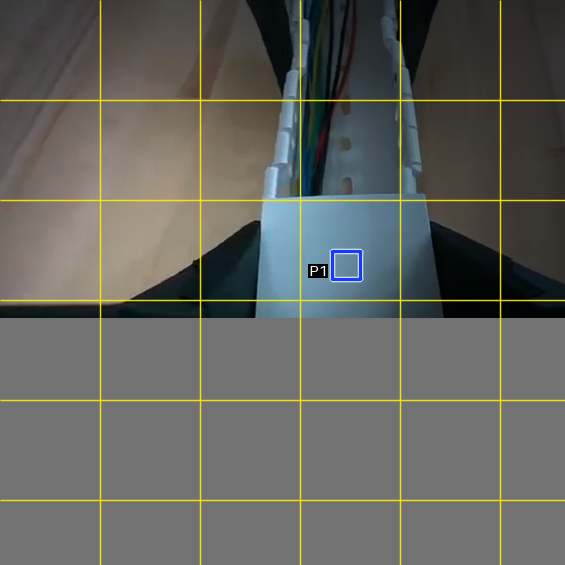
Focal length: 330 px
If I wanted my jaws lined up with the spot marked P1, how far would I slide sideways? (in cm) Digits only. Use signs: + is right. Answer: -0.3
